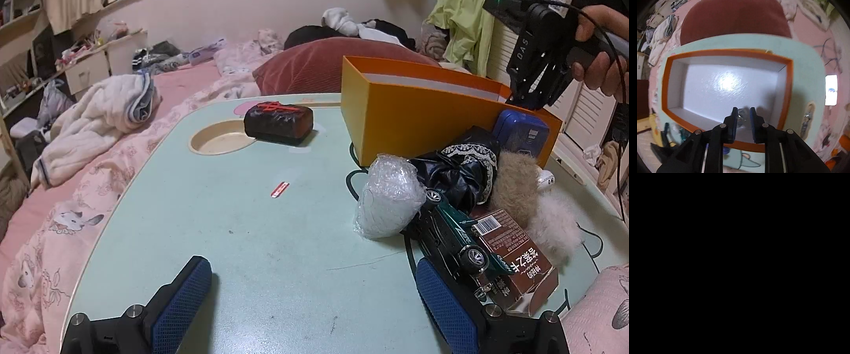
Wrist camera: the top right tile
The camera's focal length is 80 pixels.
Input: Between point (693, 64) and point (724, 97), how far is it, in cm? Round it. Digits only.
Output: 13
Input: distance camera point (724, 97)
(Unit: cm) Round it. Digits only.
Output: 18
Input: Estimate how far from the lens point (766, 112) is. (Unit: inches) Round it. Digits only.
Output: 7
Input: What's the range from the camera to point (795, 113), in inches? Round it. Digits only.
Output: 7
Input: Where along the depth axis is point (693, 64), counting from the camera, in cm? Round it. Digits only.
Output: 19
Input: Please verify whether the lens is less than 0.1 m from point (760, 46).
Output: No
